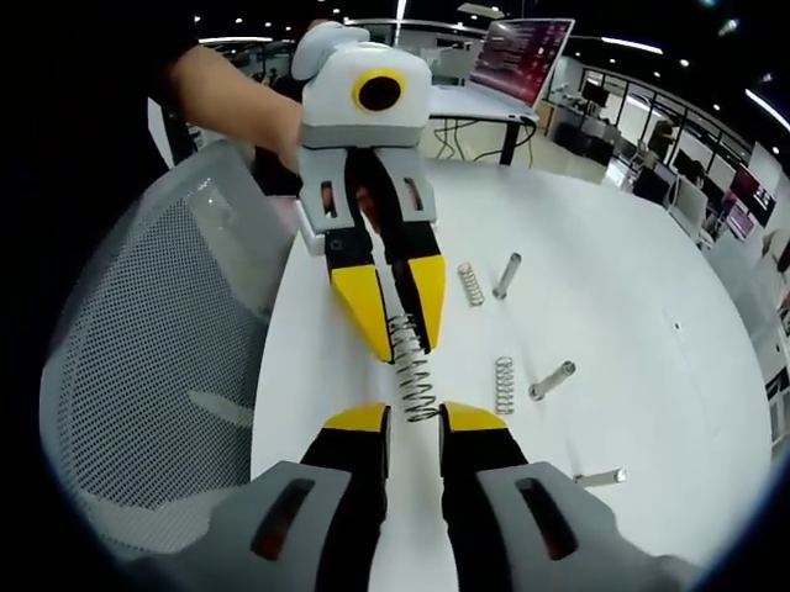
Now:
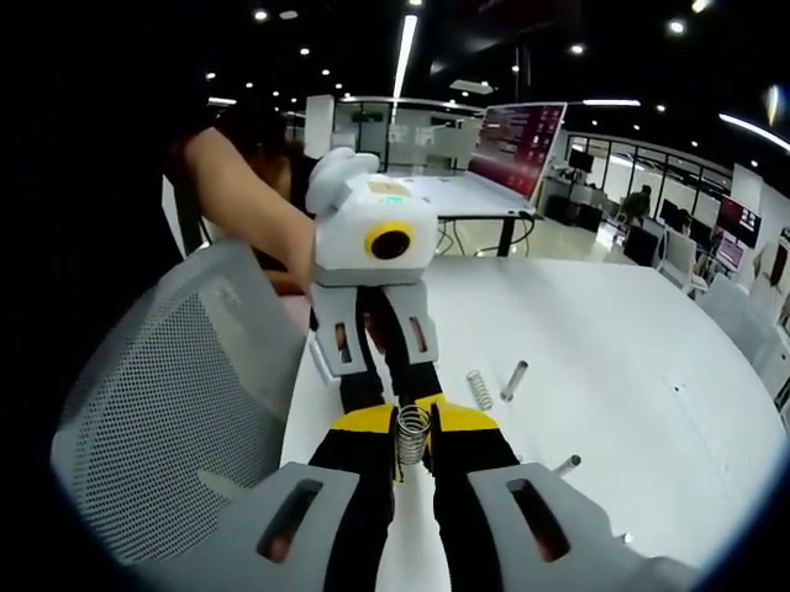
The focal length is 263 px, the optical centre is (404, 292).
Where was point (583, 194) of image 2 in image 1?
[595, 127]
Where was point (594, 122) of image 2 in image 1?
[612, 60]
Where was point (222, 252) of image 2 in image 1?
[209, 157]
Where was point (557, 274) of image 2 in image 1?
[559, 188]
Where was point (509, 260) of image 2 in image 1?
[510, 169]
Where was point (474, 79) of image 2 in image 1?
[484, 4]
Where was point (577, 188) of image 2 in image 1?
[589, 120]
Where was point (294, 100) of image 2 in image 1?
[289, 28]
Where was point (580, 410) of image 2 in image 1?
[577, 320]
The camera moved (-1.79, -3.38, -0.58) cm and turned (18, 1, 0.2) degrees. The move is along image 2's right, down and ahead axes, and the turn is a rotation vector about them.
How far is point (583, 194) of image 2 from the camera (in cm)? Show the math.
Match in image 1: (595, 127)
Lens distortion: too large to triangulate
Estimated depth ≈ 408.3 cm
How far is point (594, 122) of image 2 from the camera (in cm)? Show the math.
Match in image 1: (612, 60)
Lens distortion: too large to triangulate
Estimated depth ≈ 386.2 cm
